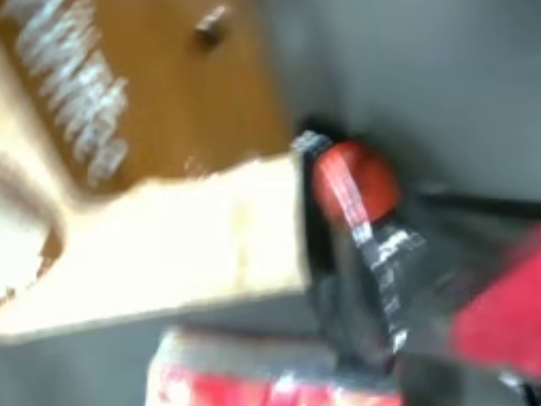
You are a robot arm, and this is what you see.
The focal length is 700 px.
How far is the spot at pixel (x=227, y=43) from where the picture was taken?
a) 96 millimetres
b) 167 millimetres
b) 167 millimetres
Can you tell if the spot at pixel (x=101, y=71) is more than 400 millimetres away from the camera?
a) Yes
b) No
b) No
Please tell me the depth of the spot at pixel (x=377, y=56) as seen from the camera.
a) 365 millimetres
b) 190 millimetres
b) 190 millimetres
How far off is the spot at pixel (x=274, y=336) from whoever took this picture?
a) 211 millimetres
b) 397 millimetres
a) 211 millimetres
How far is the spot at pixel (x=140, y=163) located from the spot at pixel (x=516, y=99)?
a) 102 millimetres
b) 33 millimetres
c) 58 millimetres
a) 102 millimetres
How far apart are the spot at pixel (x=227, y=43) and the spot at pixel (x=377, y=56) in real space, point to point?
a) 206 millimetres
b) 97 millimetres
c) 45 millimetres
d) 21 millimetres
c) 45 millimetres
Distance of the spot at pixel (x=516, y=99) from the lens?
a) 270 millimetres
b) 189 millimetres
c) 384 millimetres
d) 547 millimetres
b) 189 millimetres
